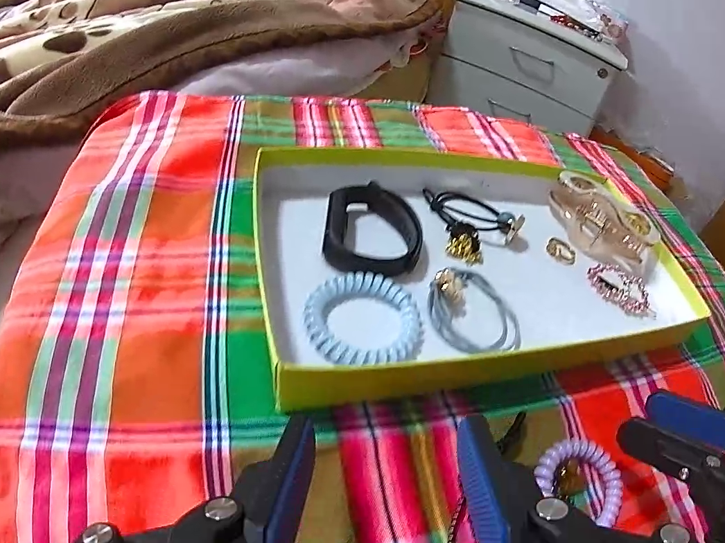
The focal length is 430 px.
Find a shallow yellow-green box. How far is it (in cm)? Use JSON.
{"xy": [569, 326], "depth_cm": 23.3}
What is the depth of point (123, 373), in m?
0.157
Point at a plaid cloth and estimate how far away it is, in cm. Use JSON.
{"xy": [126, 402], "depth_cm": 15.0}
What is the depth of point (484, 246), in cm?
25.8
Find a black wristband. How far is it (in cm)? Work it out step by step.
Position in the image: (380, 201)
Opposite edges: (326, 223), (421, 233)
Apparent size = √((421 − 326)² + (233 − 223)²) = 96 px
Physical size ≈ 5.2 cm
Distance from the camera = focal length × physical size ÷ apparent size = 430 × 5.2 ÷ 96 = 23.3 cm
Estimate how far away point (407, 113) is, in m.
0.353
